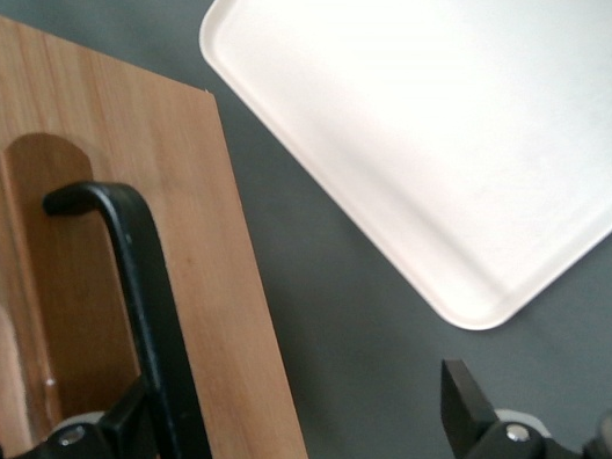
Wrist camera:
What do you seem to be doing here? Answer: Gripping or reaching for a handle
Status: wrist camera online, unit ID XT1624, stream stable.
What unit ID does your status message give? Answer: XT1624
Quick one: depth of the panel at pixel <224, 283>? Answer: 22.1 centimetres.
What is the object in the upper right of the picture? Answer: It is a white tray with rounded corners.
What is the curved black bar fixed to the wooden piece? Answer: A handle
